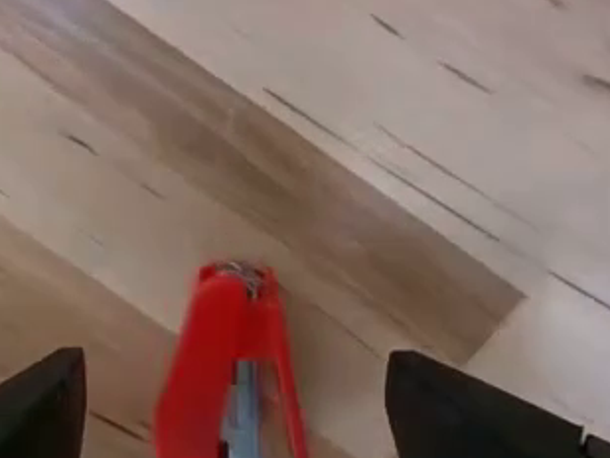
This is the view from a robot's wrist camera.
The distance from the camera to the surface at (42,265) is 12 centimeters.
The camera sees the surface at (28,340) at a depth of 12 centimeters.
The camera is separated from the surface at (563,202) by 12 centimeters.
